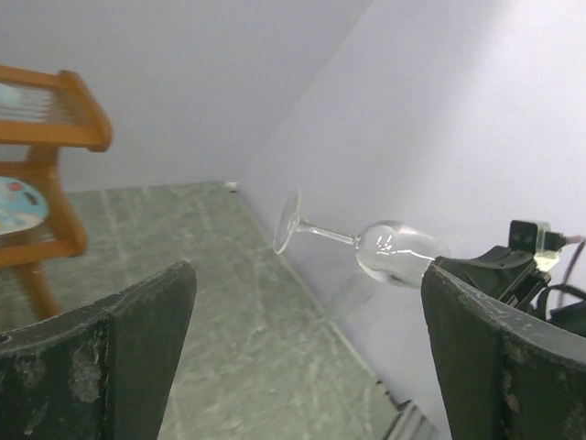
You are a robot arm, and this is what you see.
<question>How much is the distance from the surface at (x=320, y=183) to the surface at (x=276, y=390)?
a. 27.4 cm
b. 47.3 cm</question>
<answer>b</answer>
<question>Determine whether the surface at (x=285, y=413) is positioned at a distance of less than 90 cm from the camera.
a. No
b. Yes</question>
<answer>b</answer>
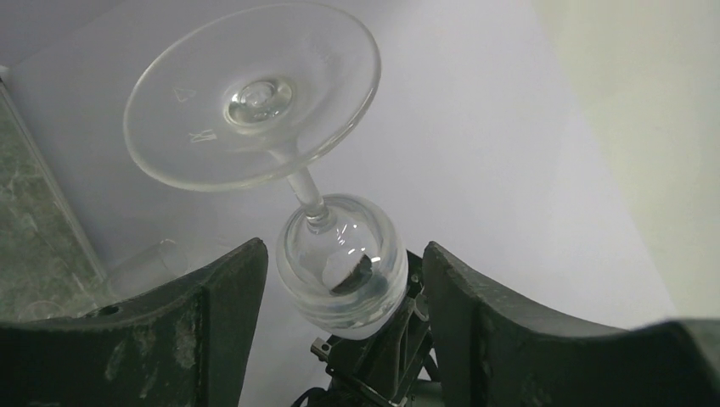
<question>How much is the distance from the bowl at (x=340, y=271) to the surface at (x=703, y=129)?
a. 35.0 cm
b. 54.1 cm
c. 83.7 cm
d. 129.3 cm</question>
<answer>c</answer>
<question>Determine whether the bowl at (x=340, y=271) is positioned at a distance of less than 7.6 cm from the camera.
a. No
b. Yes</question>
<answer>a</answer>
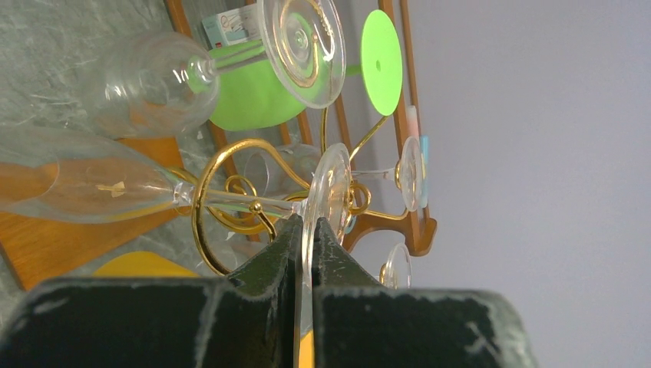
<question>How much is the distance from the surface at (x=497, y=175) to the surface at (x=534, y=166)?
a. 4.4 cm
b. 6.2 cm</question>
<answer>b</answer>
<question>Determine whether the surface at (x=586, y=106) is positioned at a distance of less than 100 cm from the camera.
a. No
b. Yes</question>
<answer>b</answer>
